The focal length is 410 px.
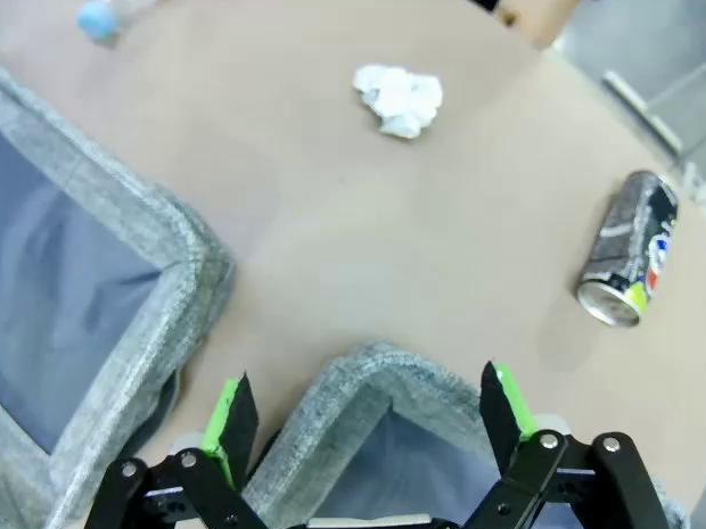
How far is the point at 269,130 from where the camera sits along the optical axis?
10.20 inches

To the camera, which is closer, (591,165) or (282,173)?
(282,173)

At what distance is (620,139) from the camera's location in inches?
11.81

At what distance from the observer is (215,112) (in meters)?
0.26

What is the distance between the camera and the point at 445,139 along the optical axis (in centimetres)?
27.5

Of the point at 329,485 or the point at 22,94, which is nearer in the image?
the point at 22,94

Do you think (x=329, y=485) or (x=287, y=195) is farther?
(x=287, y=195)

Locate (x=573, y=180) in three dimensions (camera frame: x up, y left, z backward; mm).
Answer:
(65, -168, -285)

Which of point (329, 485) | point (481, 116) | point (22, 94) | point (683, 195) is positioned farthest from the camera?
point (683, 195)

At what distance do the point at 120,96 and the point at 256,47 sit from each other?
105 mm

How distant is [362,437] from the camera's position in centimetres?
23.1

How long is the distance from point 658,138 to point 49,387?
163.8cm

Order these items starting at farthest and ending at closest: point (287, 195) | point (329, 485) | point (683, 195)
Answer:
point (683, 195), point (287, 195), point (329, 485)

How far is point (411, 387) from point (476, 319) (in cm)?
8.4

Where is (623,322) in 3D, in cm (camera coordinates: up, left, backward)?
(-4.0, -19.1, -25.1)

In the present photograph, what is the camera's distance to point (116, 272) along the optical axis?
22.6 cm

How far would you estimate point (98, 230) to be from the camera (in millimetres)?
227

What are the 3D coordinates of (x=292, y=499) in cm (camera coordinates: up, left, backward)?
(-13.9, 3.6, -21.8)

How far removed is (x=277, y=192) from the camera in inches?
10.00

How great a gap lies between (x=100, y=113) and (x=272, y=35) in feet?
0.45

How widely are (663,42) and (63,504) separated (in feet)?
4.92

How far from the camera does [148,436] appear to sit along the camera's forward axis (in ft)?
0.71

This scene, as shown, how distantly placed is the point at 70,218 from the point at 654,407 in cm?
46.3
